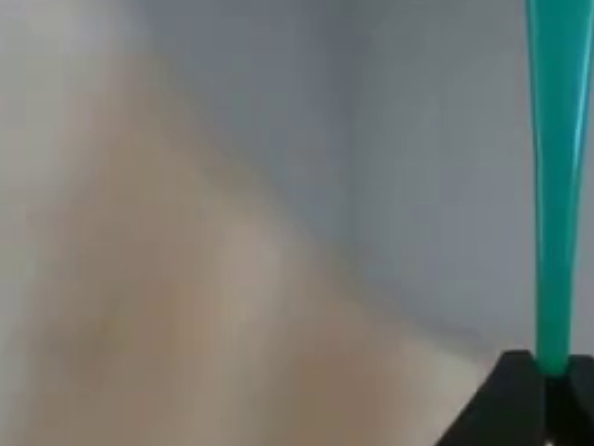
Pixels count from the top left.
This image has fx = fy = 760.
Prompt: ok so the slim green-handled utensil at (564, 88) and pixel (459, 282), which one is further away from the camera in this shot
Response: Pixel (459, 282)

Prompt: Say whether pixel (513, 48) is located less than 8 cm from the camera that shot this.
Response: No

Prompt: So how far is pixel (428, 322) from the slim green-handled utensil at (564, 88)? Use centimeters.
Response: 9.2 cm

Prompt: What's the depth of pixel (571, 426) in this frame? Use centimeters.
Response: 8.3 cm

